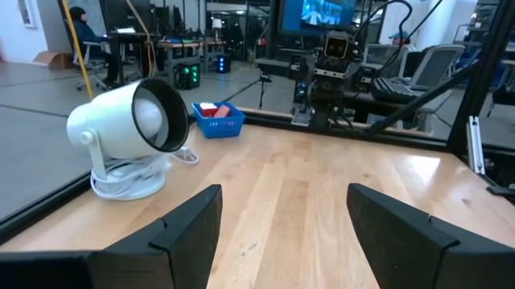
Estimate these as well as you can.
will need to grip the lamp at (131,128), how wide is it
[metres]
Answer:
0.148
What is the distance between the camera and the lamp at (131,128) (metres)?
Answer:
0.326
